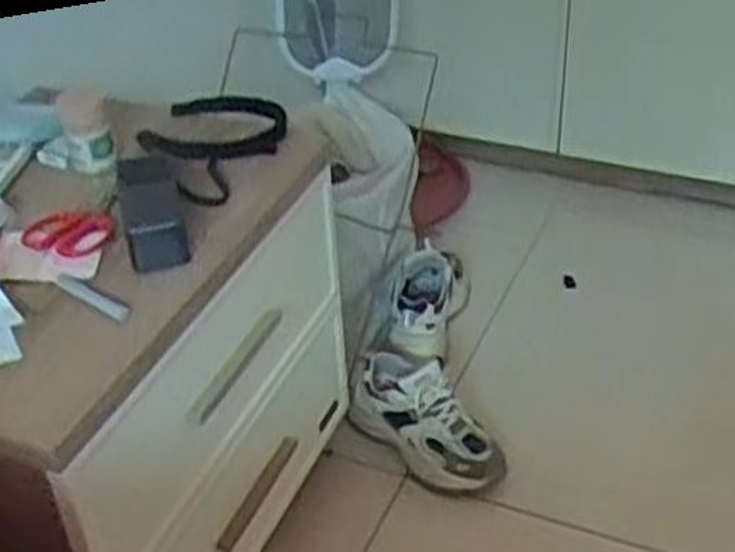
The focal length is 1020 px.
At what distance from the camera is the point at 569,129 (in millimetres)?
1725

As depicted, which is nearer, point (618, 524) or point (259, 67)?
point (259, 67)

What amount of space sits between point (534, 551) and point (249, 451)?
38.0 centimetres

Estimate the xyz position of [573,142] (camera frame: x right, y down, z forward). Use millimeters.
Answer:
(355, -231, 1754)

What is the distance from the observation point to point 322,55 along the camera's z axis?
5.378 ft

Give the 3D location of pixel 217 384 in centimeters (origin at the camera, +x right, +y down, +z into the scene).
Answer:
(-14.7, 10.6, 100.4)

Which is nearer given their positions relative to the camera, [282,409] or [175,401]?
[175,401]

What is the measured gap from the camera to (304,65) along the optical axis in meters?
1.631

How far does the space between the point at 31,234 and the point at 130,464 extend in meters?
0.239

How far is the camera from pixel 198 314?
37.77 inches

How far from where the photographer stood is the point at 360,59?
1.656 meters

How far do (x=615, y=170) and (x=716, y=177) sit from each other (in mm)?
158

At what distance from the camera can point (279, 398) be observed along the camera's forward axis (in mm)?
1148

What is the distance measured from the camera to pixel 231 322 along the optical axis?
1.017 meters

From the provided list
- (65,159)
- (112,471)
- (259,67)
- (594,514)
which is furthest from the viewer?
(594,514)

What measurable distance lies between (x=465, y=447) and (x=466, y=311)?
33.7 cm

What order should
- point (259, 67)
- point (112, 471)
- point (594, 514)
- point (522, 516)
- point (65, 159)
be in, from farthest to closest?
point (594, 514)
point (259, 67)
point (522, 516)
point (65, 159)
point (112, 471)

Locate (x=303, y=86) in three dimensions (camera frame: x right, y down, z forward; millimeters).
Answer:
(-102, -302, 1627)

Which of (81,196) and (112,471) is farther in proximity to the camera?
(81,196)

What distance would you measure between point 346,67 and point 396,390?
0.604m

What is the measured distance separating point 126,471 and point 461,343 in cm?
82.8

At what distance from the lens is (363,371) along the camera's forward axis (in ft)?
4.344

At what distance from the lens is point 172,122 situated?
1.154m
